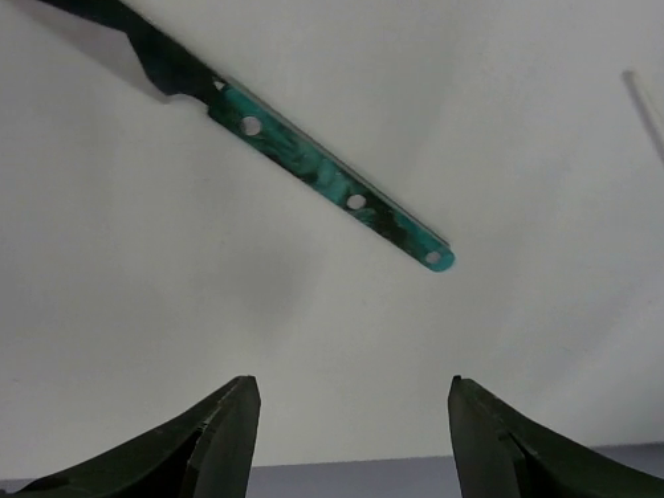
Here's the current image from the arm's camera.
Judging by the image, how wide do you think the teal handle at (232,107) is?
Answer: 0.5 inches.
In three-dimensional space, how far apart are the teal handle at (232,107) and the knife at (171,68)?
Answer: 0.8 inches.
